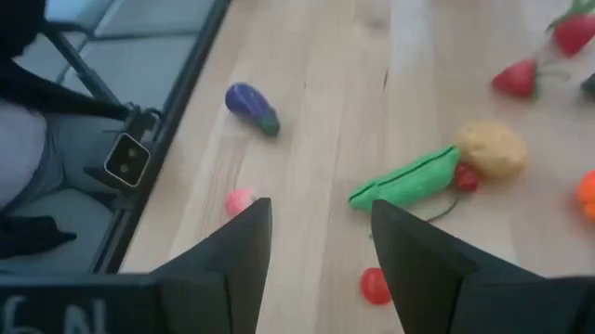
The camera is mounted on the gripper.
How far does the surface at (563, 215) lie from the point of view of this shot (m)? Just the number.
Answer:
0.228
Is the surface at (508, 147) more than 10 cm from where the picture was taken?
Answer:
yes
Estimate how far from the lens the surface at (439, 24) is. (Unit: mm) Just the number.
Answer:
351
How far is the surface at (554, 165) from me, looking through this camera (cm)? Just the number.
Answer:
24.7
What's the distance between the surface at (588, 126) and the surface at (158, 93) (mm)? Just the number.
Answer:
461
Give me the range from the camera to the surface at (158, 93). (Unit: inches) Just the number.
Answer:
15.6
